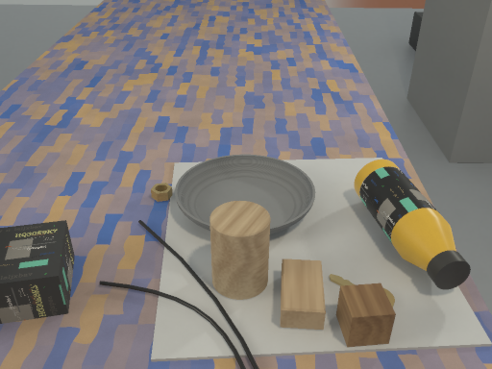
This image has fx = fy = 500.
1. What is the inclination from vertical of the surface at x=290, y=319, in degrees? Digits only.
0
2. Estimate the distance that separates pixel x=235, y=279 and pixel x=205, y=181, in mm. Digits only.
173
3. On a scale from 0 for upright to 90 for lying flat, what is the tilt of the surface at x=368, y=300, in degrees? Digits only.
90
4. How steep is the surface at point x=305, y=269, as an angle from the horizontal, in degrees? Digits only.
0
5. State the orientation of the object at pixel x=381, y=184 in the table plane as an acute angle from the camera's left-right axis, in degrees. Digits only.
79
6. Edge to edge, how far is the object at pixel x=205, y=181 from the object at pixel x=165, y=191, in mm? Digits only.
13
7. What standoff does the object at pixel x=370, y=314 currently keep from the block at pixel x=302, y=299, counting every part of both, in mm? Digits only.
11
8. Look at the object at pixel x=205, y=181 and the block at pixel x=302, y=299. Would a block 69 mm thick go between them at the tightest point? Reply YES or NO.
NO.
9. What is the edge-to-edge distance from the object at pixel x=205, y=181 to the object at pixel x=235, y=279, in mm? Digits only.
15
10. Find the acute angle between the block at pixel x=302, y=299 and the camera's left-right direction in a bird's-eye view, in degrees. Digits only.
86
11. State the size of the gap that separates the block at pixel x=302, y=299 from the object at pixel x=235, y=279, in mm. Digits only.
11
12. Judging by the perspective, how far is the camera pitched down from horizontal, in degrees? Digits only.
32
